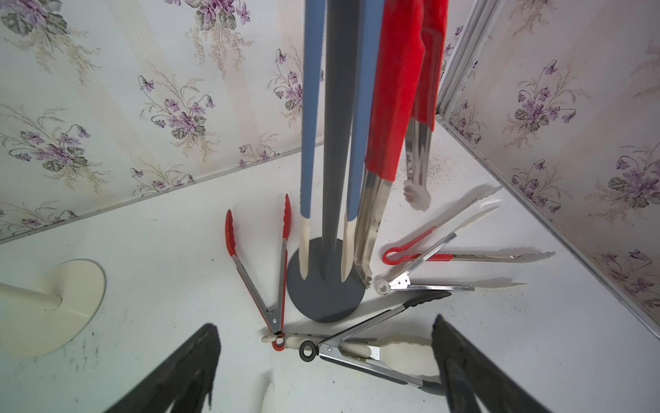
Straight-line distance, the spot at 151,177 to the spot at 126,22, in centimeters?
26.7
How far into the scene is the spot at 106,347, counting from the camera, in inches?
13.7
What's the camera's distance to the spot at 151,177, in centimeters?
49.3
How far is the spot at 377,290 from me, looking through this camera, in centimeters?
39.6
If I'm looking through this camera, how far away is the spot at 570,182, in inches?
19.1
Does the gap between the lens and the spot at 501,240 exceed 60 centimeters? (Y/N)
N.
